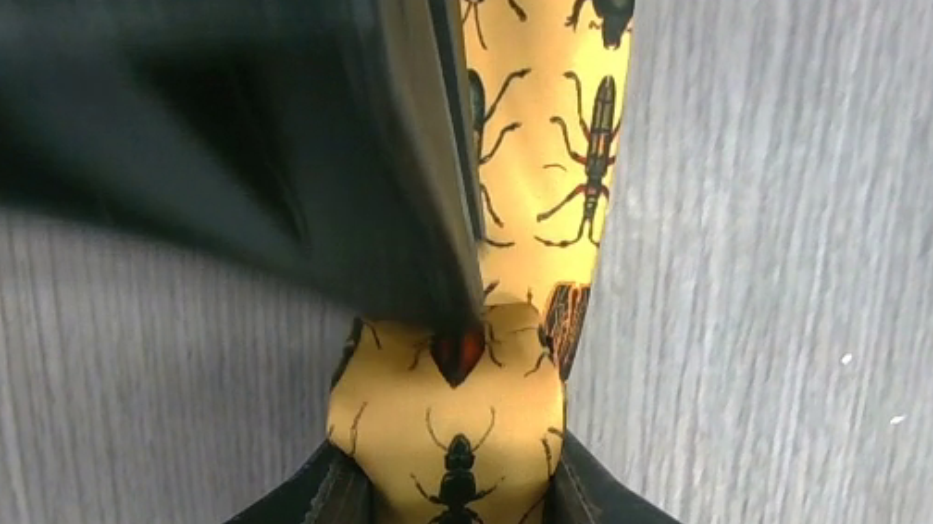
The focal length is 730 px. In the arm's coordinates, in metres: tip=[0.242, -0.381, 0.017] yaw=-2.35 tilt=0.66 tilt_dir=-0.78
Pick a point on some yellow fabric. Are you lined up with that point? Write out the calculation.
Yellow fabric: pixel (395, 415)
Where the gripper would land if lowered vertically: (457, 435)
Error right in the image ≈ -0.010 m
Error up in the image ≈ 0.014 m
Image right, in the arm's axes = (cos(yaw), sin(yaw)) = (cos(-2.35), sin(-2.35)) = (-0.703, -0.711)
Image up, in the arm's axes = (-sin(yaw), cos(yaw)) = (0.711, -0.703)
Move = error right · image right + error up · image up = -0.010 · (-0.703, -0.711) + 0.014 · (0.711, -0.703) = (0.017, -0.003) m
Target = tip + move = (0.242, -0.381) + (0.017, -0.003) = (0.259, -0.384) m
Length of the move = √(0.017² + (-0.003)²) = 0.017 m
Lined up (within 0.02 m)? 0.017 < 0.02, so yes
